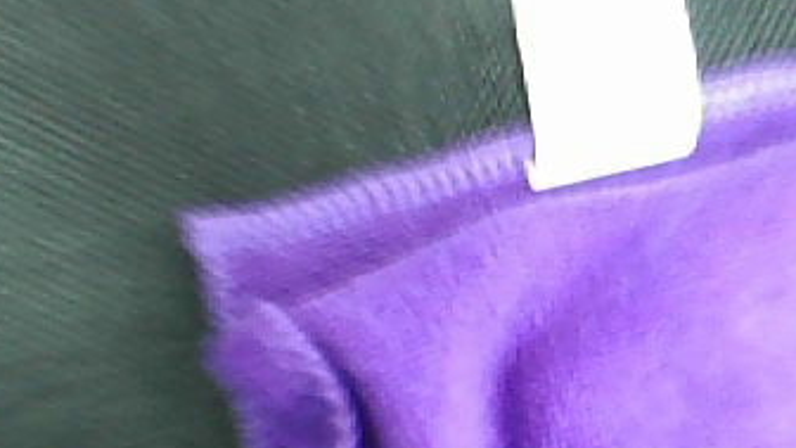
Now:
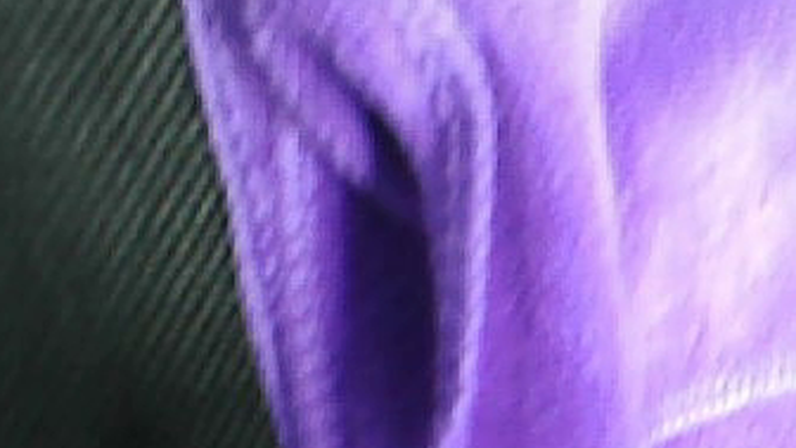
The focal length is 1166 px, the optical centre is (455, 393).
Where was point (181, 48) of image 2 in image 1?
[200, 373]
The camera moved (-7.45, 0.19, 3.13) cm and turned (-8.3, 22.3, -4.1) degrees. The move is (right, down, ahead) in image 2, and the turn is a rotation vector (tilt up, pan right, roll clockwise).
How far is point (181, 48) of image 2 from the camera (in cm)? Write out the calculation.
Match in image 1: (200, 373)
Lens distortion: small
Without the rotation = (200, 373) rotated by (8.3, -22.3, 4.1) degrees = (-351, 139)
Shift in x = -351 − 181 = -532 px
Pixels from centre = -351 − 455 = -806 px
Depth = (focal length × move right − pixels from centre × move ahead) ÷ shift = (1166 × (-7.45) − (-806) × 3.13) ÷ (-532) = (-8686.7 − (-2522.78)) ÷ (-532) = -6163.92 ÷ (-532) = 11.6 cm
